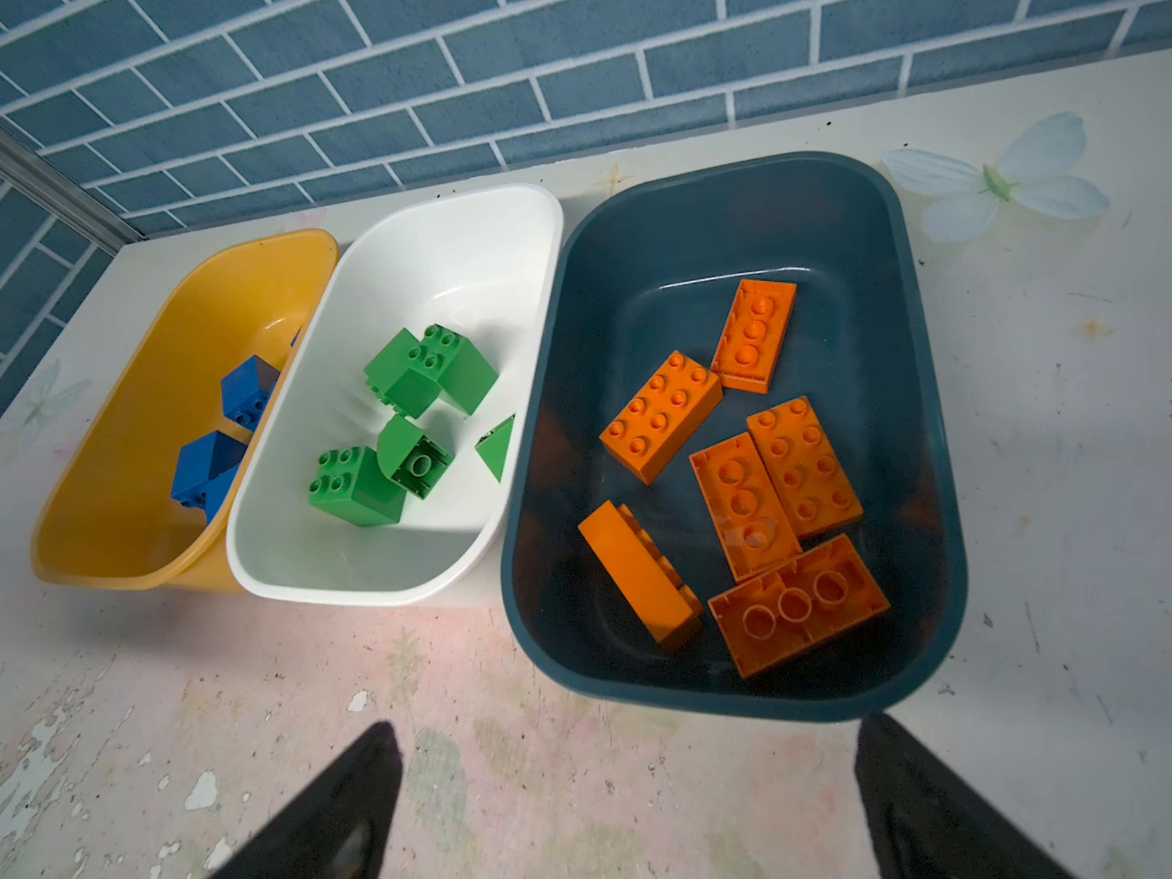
The blue brick located at (402, 75), when compared with the orange brick located at (779, 614) in the photo, sits on the left.
Carrying the orange brick located at (779, 614) to the green brick located at (349, 489) means a horizontal move to the left in the frame.
the depth move for the orange brick located at (779, 614) to reach the blue brick located at (402, 75), relative to the camera, is farther
toward the blue brick located at (402, 75), the camera-relative depth direction for the green brick located at (349, 489): farther
Looking at the image, the blue brick located at (402, 75) is positioned relative to the green brick located at (349, 489) in this vertical direction: up.
Vertical direction of the blue brick located at (402, 75) from the orange brick located at (779, 614) in the frame: up
